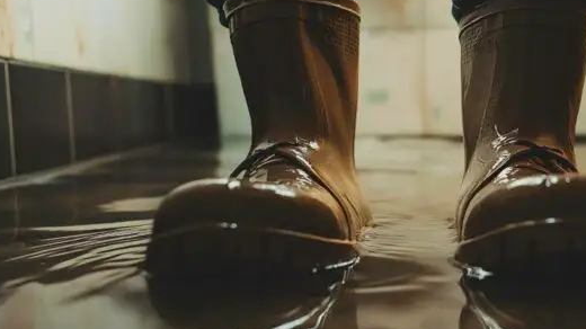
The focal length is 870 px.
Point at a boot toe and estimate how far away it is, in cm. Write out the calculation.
Position in the image: (248, 228)
Edges: (153, 230), (347, 228)
Size in the image = sqrt((347 - 153)^2 + (230 - 228)^2) = 194 px
True size: about 10.5 cm
Distance = focal length * true size / size in the image = 870 * 10.5 / 194 = 47.1 cm
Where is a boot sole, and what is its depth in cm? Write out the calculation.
Position in the image: (243, 251)
Edges: (147, 251), (356, 251)
Size in the image = 356 - 147 = 209 px
True size: about 11.4 cm
Distance = focal length * true size / size in the image = 870 * 11.4 / 209 = 47.5 cm
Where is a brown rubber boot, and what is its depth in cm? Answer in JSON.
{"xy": [285, 149], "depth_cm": 55.1}
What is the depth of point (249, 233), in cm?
46.9
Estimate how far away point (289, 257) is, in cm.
47.9
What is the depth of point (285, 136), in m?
0.572
